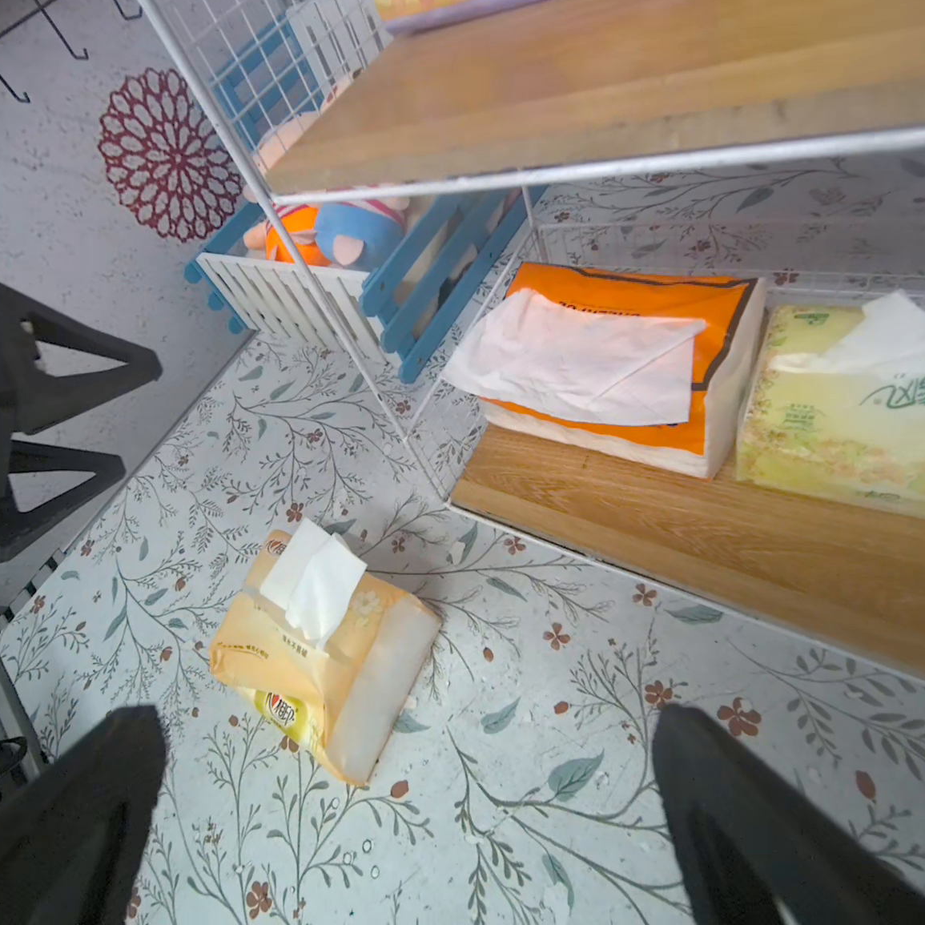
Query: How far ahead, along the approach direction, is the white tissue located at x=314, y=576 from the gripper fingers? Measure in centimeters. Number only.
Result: 17
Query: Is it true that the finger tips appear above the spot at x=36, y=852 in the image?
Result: yes
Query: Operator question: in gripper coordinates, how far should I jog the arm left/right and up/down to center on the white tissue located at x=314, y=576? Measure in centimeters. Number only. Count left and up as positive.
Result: (5, -11)
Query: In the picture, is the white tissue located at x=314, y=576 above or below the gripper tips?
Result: above
